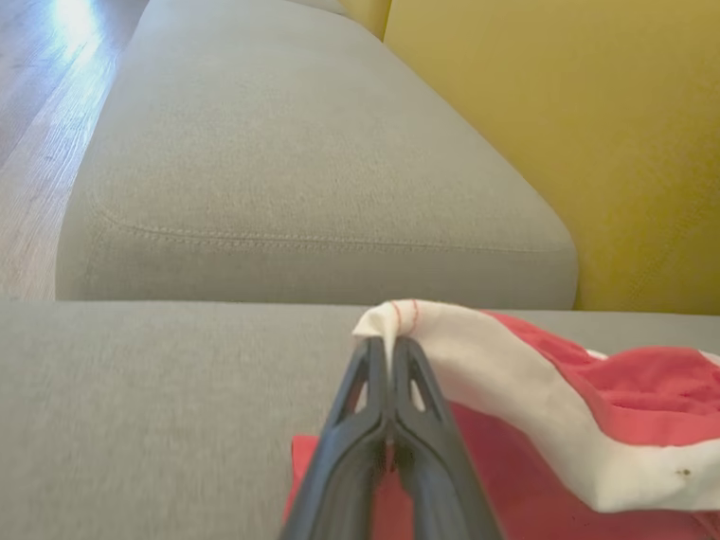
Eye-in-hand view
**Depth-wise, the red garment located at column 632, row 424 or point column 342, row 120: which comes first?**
the red garment located at column 632, row 424

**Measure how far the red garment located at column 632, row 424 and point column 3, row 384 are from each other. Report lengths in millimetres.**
about 275 millimetres

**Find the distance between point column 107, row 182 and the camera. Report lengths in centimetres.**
about 42.6 centimetres

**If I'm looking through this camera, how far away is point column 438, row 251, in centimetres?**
about 47.5 centimetres

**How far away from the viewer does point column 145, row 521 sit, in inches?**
about 6.5 inches

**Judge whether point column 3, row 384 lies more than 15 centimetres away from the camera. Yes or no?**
yes

